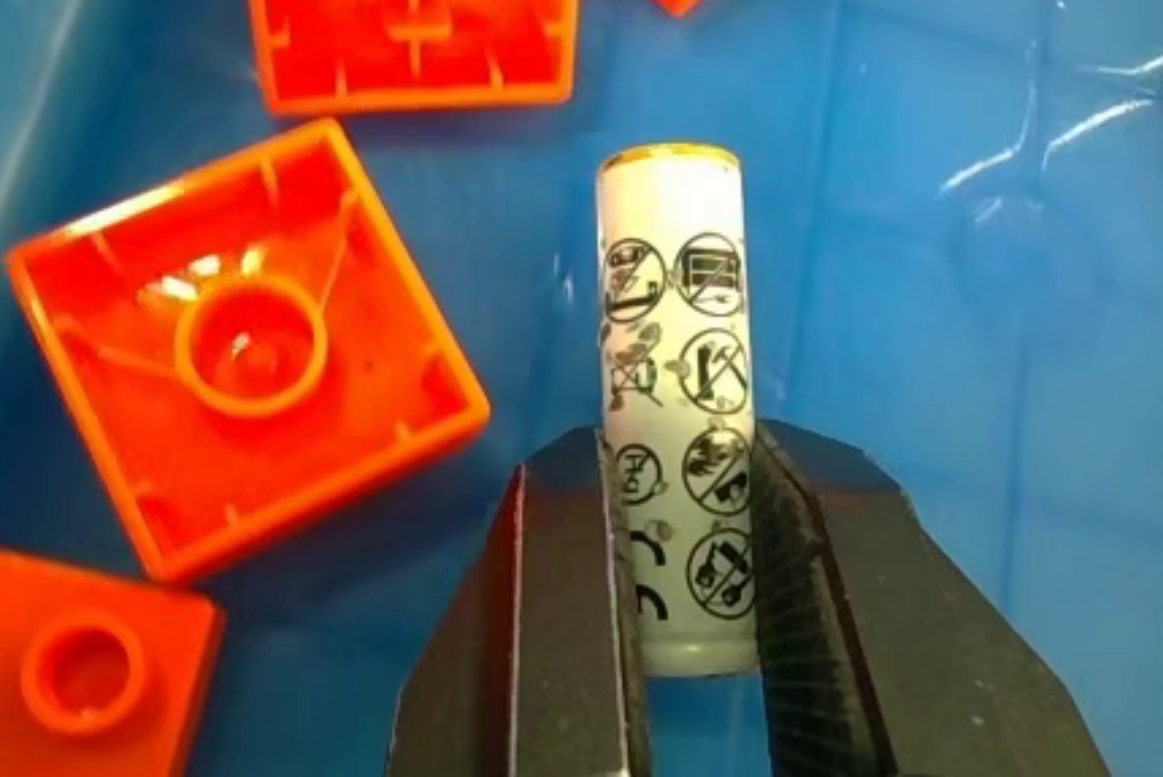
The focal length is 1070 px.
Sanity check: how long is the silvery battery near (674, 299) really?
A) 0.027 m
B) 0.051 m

B

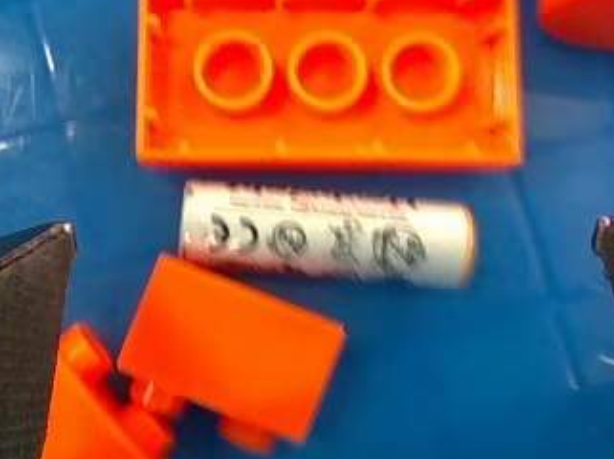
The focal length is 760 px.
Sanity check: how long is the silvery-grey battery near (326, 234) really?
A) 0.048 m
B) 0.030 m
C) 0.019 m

A

